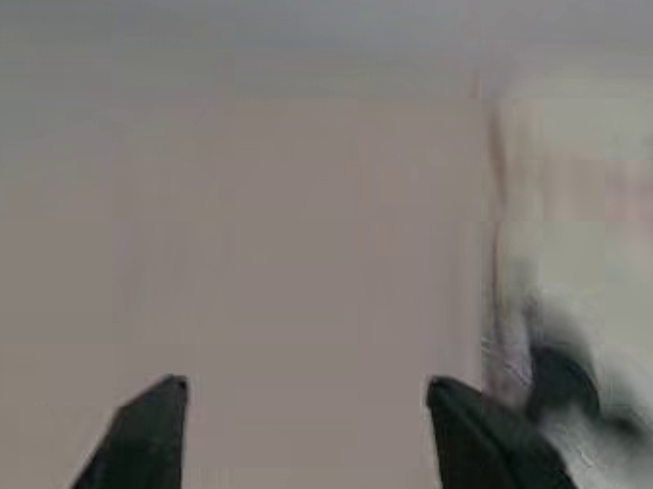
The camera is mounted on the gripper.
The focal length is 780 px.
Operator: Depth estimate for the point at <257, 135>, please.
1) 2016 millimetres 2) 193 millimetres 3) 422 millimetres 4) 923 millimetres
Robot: 4
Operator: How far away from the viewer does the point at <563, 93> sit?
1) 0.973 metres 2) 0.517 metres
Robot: 1
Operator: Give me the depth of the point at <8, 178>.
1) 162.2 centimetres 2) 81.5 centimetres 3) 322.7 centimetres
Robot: 2
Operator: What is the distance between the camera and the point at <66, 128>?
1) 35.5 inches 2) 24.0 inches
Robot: 1
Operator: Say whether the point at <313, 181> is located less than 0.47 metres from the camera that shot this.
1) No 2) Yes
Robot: 1
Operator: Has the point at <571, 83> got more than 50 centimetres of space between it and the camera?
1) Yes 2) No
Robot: 1
